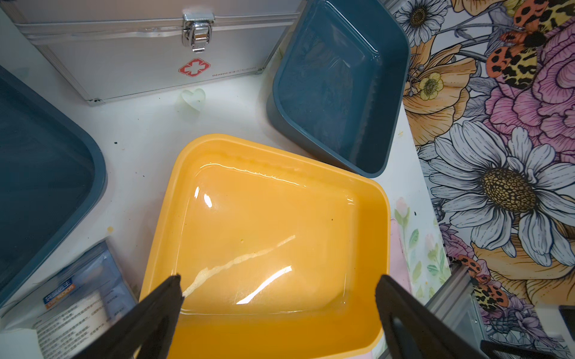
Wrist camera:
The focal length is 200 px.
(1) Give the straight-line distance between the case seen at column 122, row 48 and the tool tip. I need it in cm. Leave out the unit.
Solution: 23.6
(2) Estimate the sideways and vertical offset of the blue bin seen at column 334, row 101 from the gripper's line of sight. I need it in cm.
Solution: 11.3 right, then 2.3 up
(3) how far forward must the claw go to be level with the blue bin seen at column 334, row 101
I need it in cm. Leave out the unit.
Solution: 38.8
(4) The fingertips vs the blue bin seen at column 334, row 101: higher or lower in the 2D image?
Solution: lower
